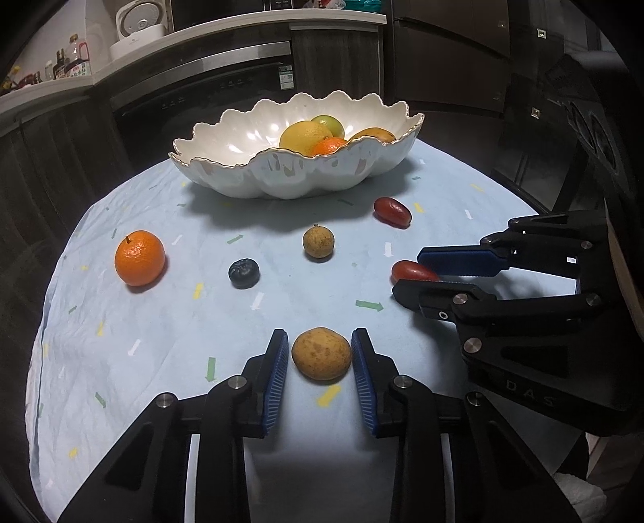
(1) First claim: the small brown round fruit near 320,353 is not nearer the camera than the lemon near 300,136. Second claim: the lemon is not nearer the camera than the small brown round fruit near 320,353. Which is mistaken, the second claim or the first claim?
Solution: The first claim
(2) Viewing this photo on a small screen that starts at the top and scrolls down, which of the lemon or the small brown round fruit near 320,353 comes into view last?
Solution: The small brown round fruit
